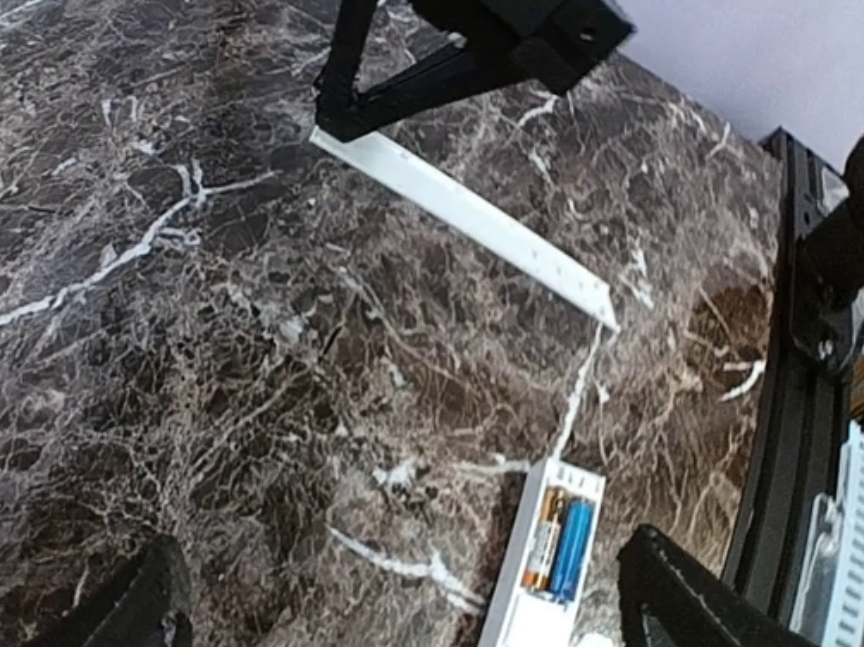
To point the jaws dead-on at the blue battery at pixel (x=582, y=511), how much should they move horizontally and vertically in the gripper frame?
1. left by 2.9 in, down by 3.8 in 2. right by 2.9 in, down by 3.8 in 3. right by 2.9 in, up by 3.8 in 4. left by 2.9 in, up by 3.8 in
2
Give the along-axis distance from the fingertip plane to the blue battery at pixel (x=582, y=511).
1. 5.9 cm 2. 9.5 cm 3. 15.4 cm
2
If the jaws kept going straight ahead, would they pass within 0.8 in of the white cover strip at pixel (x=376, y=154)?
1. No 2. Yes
1
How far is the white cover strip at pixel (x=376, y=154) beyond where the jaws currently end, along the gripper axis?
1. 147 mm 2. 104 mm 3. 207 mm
1
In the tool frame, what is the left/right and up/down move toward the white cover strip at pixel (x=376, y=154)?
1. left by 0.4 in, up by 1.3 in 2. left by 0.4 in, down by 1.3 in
1
